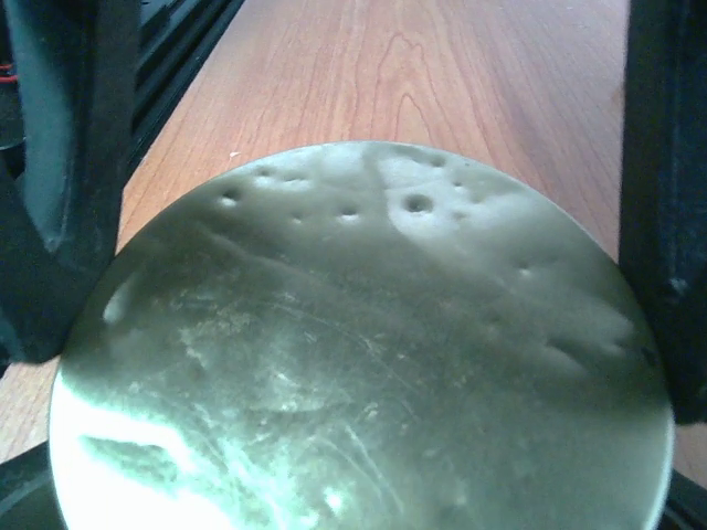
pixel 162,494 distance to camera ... 5 cm
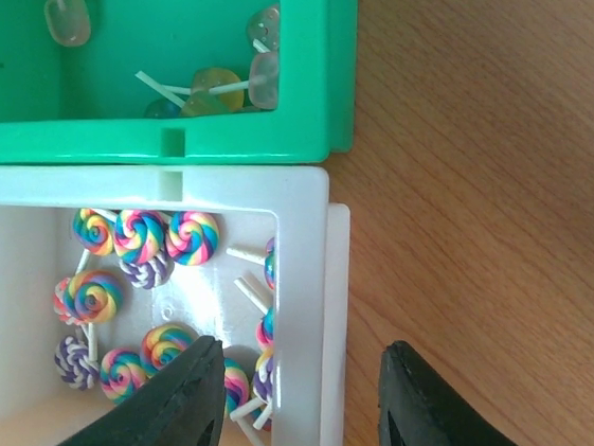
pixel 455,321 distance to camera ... 15 cm
